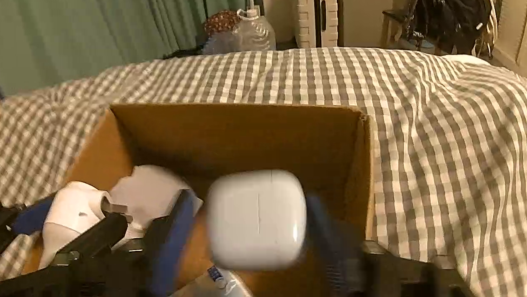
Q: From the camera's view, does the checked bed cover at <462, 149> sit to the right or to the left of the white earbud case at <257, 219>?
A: right
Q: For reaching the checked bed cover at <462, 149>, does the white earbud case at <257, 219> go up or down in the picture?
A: up
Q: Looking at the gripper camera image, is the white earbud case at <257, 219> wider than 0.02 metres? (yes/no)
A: yes
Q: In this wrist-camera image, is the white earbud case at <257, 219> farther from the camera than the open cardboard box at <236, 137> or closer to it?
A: closer
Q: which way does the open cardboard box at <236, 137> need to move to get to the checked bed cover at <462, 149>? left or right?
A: right
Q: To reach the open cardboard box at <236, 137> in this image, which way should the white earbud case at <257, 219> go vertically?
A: up
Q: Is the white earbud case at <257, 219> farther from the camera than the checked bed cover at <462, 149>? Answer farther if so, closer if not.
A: closer
